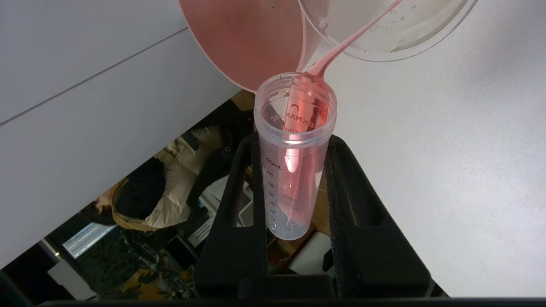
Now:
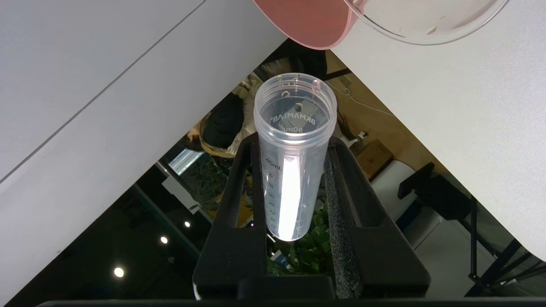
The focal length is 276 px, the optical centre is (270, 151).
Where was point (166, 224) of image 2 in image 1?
out of view
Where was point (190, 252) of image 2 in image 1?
out of view
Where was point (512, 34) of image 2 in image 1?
[426, 89]
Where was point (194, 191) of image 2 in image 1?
[93, 279]
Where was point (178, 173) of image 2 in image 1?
[74, 255]
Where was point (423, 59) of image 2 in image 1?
[355, 113]
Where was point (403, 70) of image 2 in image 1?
[336, 125]
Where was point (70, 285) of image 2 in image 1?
out of view
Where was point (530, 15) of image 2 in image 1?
[438, 73]
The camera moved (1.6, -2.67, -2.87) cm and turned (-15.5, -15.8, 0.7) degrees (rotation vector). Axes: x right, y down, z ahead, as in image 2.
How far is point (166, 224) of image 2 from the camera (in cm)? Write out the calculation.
Match in image 1: out of view, so can't triangulate
Depth by eye ≈ 318.4 cm
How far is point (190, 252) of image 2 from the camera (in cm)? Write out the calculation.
Match in image 1: out of view, so can't triangulate
Depth by eye ≈ 329.4 cm
